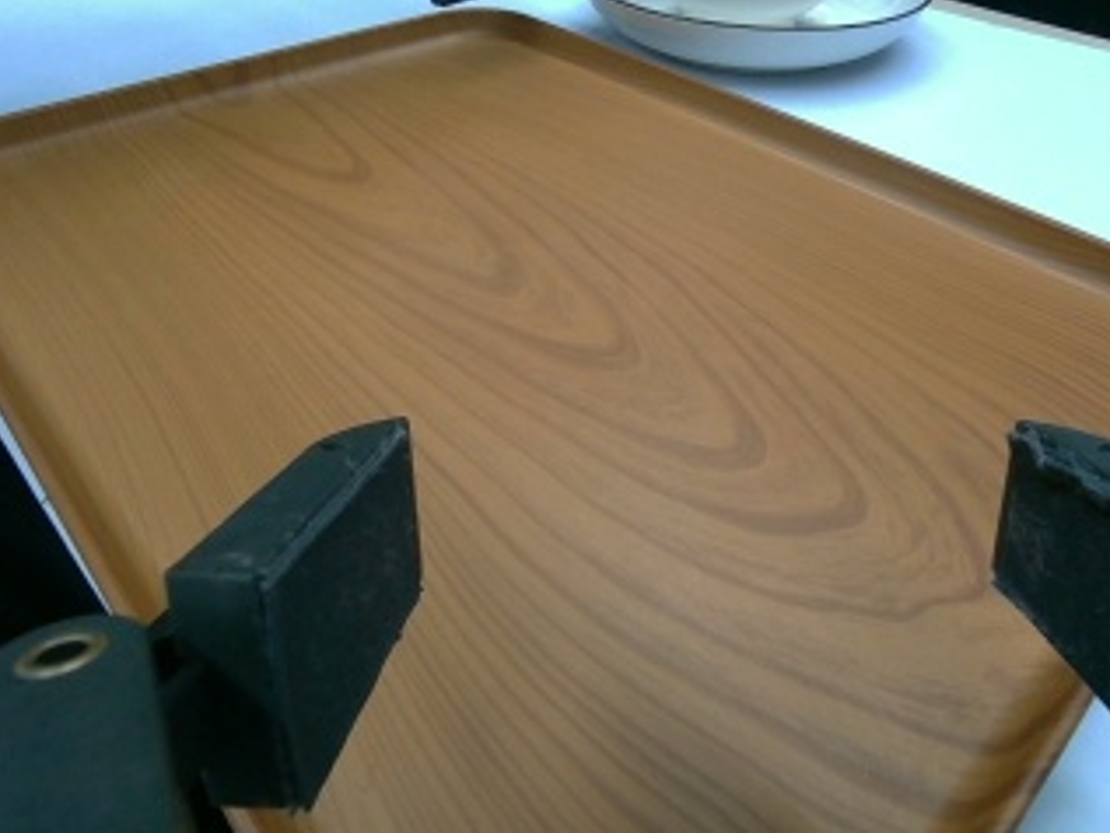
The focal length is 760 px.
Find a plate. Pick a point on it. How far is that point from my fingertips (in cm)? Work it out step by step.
Where the fingertips would meet: pixel (703, 456), depth ≈ 11.2 cm
Plate: pixel (828, 40), depth ≈ 33.0 cm
Ahead = object depth - fingertip depth = 33.0 - 11.2 = 21.8 cm
Right of the fingertips ≈ 7.2 cm
Down from the fingertips ≈ -16.9 cm
Total distance = sqrt(ahead^2 + right^2 + down^2) = sqrt(21.8^2 + 7.2^2 + (-16.9)^2) = 28.5 cm
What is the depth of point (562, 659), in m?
0.145
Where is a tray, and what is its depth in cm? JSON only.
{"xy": [712, 334], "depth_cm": 21.6}
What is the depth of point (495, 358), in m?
0.206
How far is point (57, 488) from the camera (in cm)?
16.6
